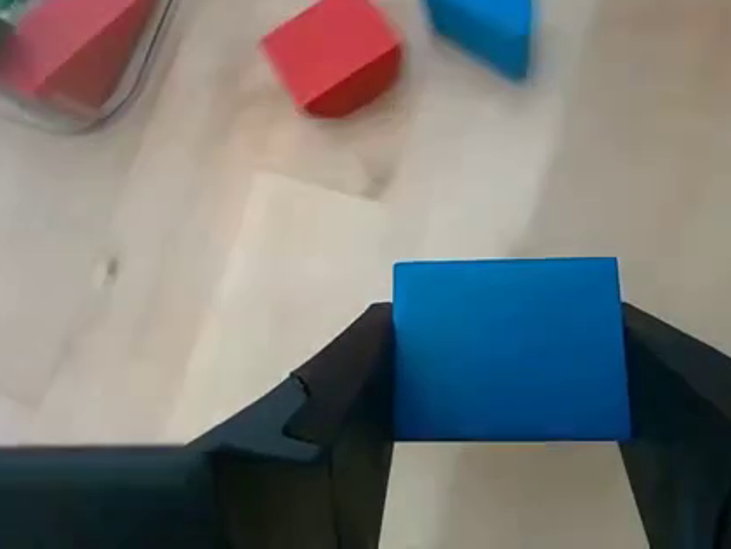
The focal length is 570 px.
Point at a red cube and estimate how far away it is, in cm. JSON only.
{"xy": [332, 47], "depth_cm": 17.3}
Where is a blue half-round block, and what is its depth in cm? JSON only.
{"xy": [480, 4], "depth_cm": 16.1}
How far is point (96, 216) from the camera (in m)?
0.20
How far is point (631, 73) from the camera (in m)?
0.18
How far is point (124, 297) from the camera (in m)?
0.19
